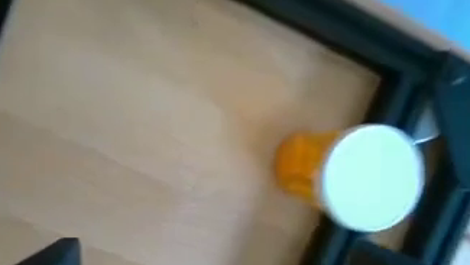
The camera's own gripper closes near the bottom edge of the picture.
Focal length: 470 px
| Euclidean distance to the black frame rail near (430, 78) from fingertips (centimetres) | 19.7 |
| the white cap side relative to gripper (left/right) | right |
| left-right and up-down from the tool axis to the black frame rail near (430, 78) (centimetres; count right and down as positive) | 12.6, -2.1 |
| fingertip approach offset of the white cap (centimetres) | 8.7 |
